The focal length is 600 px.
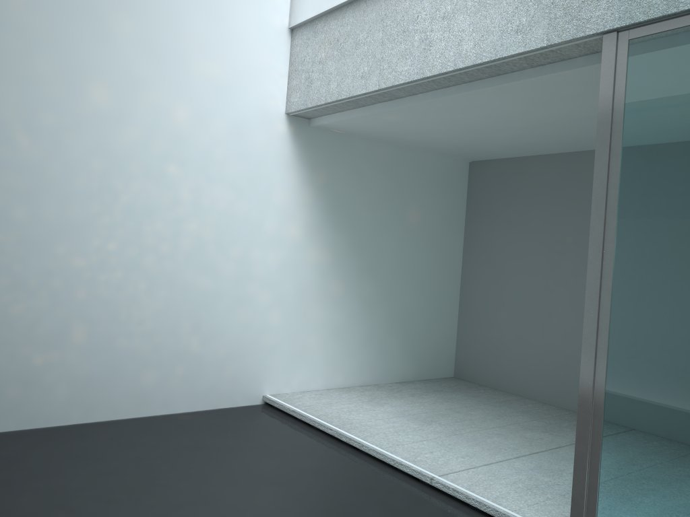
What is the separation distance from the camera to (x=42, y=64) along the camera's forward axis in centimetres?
337

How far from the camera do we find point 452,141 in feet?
15.2

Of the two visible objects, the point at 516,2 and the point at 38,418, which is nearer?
the point at 516,2

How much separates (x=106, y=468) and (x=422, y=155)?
3458mm

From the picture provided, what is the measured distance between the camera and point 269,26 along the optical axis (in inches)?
167

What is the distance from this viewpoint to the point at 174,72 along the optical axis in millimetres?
3837

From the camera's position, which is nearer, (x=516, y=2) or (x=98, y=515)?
(x=98, y=515)

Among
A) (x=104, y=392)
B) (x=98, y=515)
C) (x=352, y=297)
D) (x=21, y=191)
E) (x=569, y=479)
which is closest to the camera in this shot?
(x=98, y=515)

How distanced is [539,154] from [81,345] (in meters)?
3.71

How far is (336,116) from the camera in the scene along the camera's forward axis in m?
4.19

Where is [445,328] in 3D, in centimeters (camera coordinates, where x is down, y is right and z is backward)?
(83, 92, -543)

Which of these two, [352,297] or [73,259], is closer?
[73,259]

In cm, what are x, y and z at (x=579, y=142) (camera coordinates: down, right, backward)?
(-69, 171, -434)

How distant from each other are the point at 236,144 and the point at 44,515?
8.21ft

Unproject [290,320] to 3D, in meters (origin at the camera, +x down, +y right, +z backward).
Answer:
(0.62, -0.40, -4.42)

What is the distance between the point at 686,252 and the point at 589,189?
2.58 metres

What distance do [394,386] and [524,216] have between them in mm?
1790

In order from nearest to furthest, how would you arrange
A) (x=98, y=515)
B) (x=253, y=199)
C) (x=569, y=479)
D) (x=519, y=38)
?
(x=98, y=515) < (x=519, y=38) < (x=569, y=479) < (x=253, y=199)

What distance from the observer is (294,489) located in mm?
2827

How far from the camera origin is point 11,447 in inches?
121

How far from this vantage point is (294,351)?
445 centimetres

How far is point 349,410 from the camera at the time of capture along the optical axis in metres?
4.08

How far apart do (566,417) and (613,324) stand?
2.34 m
